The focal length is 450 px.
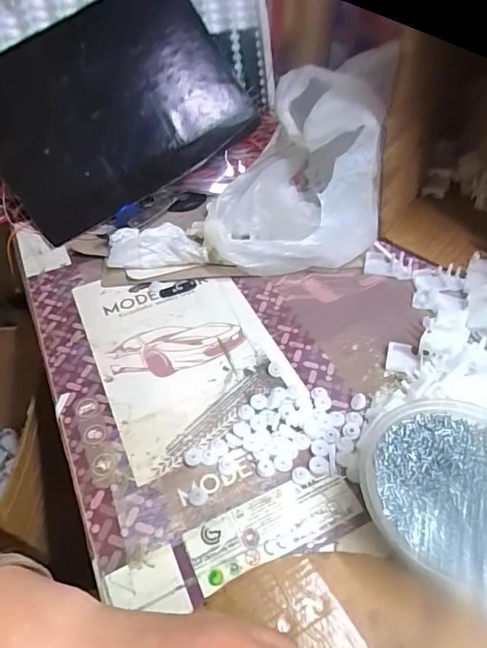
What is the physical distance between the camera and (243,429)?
333mm

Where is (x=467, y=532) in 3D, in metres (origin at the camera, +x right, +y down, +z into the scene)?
(0.124, 0.116, 0.251)

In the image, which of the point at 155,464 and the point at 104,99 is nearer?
the point at 155,464

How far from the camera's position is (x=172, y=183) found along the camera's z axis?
19.90 inches

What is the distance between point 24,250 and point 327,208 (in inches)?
12.30

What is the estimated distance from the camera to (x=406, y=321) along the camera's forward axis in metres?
0.404

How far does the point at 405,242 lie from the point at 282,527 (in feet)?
1.038

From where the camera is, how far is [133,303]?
424mm

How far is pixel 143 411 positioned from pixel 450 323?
0.256 m

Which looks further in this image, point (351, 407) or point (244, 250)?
point (244, 250)

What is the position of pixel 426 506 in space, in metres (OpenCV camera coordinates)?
(0.105, 0.105, 0.260)

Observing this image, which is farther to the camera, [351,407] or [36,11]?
[36,11]

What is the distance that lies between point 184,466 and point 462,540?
0.177m

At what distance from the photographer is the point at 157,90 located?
49.9cm

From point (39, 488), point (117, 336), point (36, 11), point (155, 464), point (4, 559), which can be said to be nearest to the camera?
point (4, 559)

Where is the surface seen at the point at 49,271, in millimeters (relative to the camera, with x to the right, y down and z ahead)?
(-191, -52, 448)

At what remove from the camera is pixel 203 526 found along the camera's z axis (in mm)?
291

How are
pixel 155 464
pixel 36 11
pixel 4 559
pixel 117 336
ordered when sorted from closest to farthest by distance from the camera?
pixel 4 559
pixel 155 464
pixel 117 336
pixel 36 11

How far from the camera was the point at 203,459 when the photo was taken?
319 mm

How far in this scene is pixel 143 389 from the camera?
36.2 cm

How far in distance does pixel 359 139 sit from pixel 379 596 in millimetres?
349

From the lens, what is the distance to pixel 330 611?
0.258 m

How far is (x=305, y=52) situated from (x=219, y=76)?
18.5 centimetres
